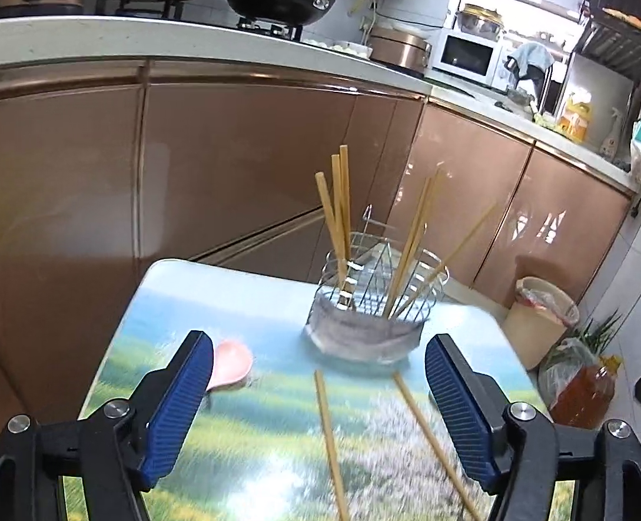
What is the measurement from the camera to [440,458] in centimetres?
34.7

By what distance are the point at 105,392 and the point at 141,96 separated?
33.9 cm

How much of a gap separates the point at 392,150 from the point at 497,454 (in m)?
1.218

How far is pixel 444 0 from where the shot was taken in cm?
145.1

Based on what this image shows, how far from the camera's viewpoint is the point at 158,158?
1.432 feet

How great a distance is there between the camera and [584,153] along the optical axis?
98.9 cm

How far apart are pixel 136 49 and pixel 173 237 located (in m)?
0.297

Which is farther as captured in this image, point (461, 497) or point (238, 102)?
point (238, 102)

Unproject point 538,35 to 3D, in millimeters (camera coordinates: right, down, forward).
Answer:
(1145, -1150, 1361)

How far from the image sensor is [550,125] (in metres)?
1.321

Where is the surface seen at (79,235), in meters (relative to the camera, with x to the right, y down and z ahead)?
(-0.302, -0.027, 0.382)

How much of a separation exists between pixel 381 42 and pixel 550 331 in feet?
4.700

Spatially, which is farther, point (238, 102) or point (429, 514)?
point (238, 102)

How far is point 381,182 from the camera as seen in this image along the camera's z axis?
1.225m

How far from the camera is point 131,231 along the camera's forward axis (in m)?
0.457

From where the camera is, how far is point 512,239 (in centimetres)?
124.9

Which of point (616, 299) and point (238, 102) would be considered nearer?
point (238, 102)
